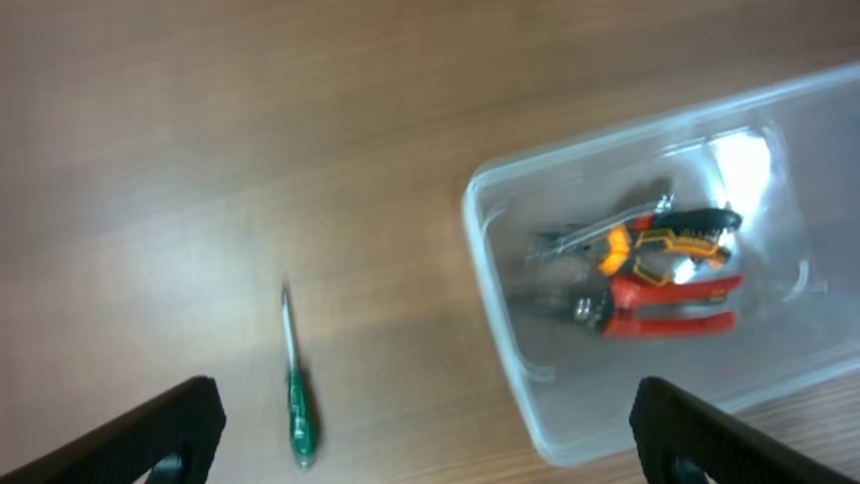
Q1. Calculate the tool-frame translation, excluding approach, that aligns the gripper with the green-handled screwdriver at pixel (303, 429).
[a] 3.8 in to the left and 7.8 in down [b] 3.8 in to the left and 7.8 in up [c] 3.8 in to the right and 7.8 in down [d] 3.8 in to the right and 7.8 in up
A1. a

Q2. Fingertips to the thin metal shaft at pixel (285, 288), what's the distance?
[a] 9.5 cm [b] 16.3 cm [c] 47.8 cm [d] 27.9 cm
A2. d

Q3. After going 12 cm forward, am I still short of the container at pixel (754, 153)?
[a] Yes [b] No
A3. a

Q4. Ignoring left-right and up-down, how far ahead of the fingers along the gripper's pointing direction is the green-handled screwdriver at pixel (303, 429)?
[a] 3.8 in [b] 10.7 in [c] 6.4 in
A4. c

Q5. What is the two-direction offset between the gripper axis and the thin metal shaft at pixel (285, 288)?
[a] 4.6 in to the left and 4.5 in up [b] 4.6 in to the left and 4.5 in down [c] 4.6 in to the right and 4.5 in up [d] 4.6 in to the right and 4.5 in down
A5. b

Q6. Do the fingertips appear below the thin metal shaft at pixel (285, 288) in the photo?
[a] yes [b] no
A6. a

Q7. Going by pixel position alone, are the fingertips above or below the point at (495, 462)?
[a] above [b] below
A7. a

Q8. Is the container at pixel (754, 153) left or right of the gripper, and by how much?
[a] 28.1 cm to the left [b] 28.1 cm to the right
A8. b

